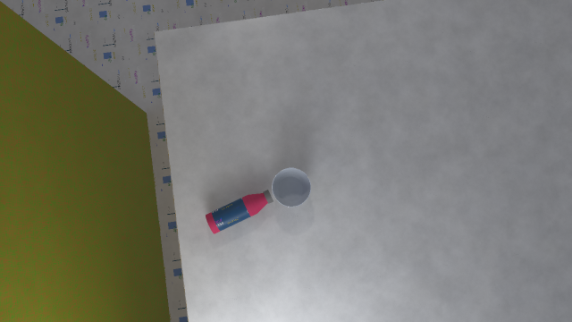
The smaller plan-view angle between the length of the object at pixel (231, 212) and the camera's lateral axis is 25°.
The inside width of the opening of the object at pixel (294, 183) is 0.08 m.
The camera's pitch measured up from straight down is 7°.
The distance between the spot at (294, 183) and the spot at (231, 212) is 0.16 m.
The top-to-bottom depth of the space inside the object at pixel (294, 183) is 0.06 m.
